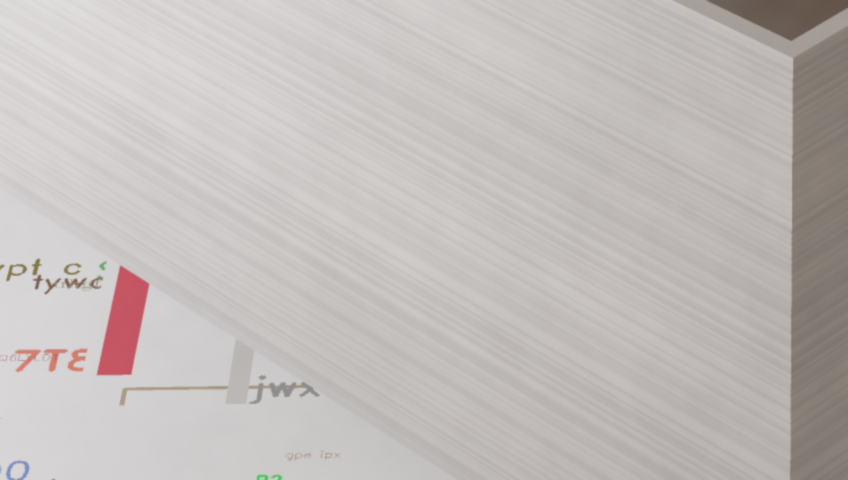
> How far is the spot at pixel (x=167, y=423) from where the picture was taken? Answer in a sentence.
I'd estimate 111.2cm.
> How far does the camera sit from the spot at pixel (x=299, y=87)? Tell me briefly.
About 104.8cm from the camera.
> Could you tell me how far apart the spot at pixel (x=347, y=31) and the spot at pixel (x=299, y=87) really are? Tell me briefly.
Around 4.0cm, point to point.
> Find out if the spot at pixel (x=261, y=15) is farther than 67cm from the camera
Yes
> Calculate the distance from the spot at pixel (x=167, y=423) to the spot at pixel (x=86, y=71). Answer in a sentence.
It comes to 12.6cm.
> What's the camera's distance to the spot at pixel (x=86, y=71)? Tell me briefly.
Estimated at 114.5cm.
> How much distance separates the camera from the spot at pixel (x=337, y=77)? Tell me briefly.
Around 102.9cm.
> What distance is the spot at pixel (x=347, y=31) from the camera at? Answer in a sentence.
The camera is 101.4cm from the spot at pixel (x=347, y=31).
